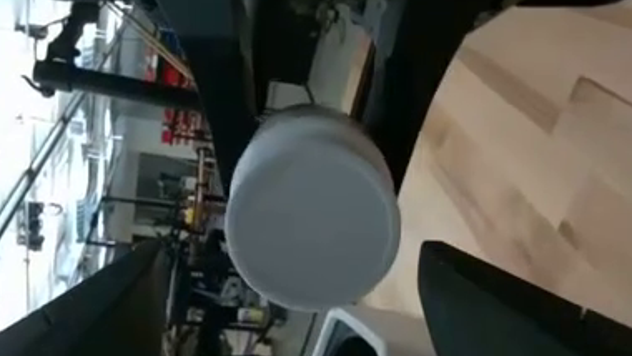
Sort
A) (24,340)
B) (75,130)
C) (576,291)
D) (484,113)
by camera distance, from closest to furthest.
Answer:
(24,340) < (576,291) < (484,113) < (75,130)

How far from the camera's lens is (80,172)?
12.808 ft

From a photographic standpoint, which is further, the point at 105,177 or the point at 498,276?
the point at 105,177

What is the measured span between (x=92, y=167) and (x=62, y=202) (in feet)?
1.125

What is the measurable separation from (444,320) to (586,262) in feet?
0.886

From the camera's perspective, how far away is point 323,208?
107 mm

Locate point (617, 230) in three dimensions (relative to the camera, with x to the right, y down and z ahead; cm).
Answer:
(16.1, 2.8, 31.2)

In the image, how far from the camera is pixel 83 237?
391.9cm

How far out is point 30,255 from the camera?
12.340 ft

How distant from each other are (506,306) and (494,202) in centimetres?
35.6

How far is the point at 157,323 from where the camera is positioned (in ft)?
0.303

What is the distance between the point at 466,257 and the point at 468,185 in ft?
1.210

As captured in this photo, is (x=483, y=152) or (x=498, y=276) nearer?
(x=498, y=276)

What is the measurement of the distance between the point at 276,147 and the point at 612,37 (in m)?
0.291

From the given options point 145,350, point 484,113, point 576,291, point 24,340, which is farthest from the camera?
point 484,113

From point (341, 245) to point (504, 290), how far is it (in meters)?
0.033

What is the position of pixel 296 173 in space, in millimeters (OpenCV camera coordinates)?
(-4, -1, 106)

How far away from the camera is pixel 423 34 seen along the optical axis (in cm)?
13.9

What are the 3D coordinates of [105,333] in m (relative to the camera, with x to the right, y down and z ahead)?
(-0.028, 0.020, 0.068)

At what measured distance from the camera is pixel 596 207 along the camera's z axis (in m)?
0.328

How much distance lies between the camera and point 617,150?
31.6 cm

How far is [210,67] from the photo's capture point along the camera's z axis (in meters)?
0.138
